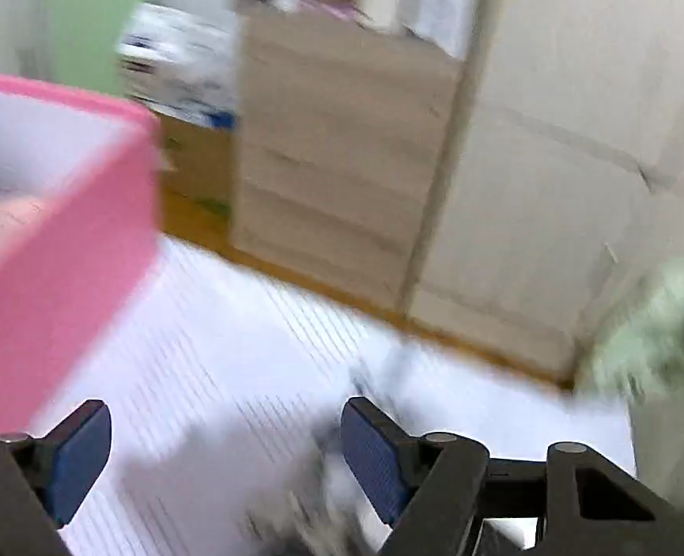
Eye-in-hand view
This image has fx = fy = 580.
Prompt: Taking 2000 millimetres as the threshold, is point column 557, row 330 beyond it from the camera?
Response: no

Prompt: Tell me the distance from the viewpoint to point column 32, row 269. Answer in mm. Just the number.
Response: 231

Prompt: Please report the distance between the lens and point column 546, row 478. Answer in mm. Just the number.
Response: 85

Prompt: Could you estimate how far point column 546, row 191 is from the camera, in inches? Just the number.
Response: 40.6

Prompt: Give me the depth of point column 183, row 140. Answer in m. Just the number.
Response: 1.417

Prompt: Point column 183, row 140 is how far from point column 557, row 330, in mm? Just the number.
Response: 992

